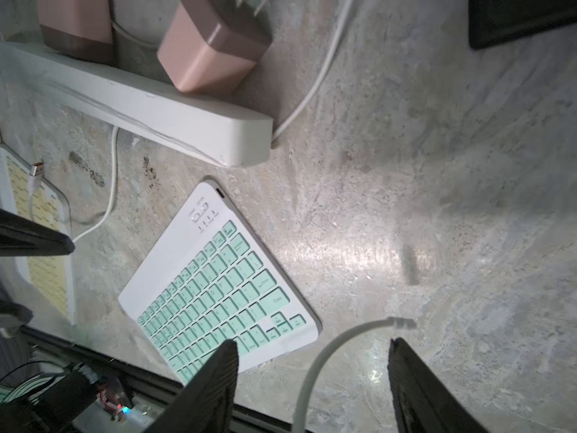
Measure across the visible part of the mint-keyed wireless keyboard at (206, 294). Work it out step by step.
True span ≈ 15.2 cm
Endpoints: (162, 234), (258, 364)
Span in pixels = √((258 − 162)² + (364 − 234)²) = 162 px
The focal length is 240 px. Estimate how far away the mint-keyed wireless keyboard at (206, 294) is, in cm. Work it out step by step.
Distance from the camera = focal length × true span ÷ span in pixels = 240 × 15.2 ÷ 162 = 22.5 cm
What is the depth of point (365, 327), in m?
0.18
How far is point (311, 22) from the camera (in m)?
0.13
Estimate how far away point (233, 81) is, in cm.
14.7
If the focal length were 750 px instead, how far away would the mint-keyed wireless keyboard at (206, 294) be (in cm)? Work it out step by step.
Distance from the camera = focal length × true span ÷ span in pixels = 750 × 15.2 ÷ 162 = 70.4 cm
